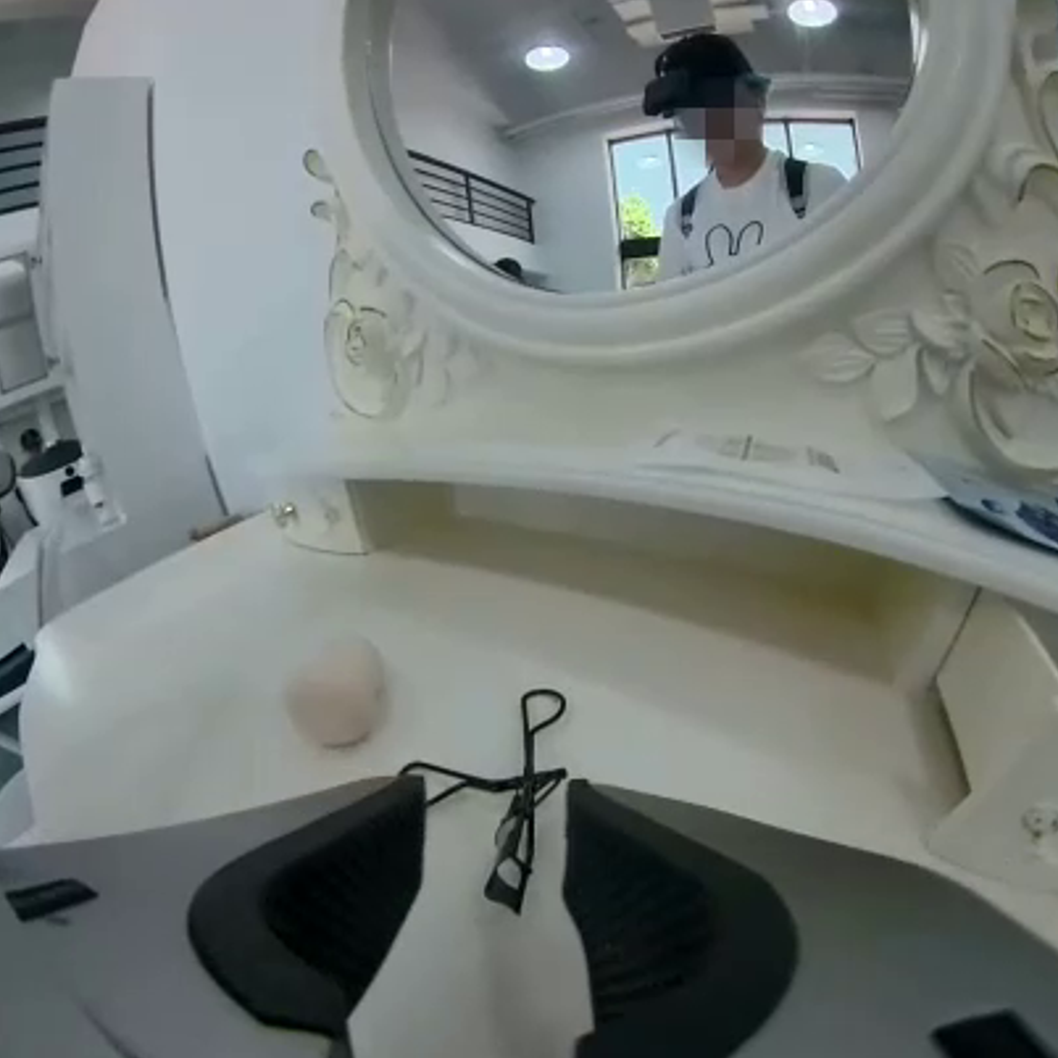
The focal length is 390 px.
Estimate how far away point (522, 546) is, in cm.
32.0
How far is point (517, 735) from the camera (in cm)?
16.3
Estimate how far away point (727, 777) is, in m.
0.131
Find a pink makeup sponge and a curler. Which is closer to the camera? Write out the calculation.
Pink makeup sponge: at (335, 688), depth ≈ 15.8 cm
Curler: at (509, 832), depth ≈ 12.4 cm
Comparison: 12.4 < 15.8
Closer to the camera: curler
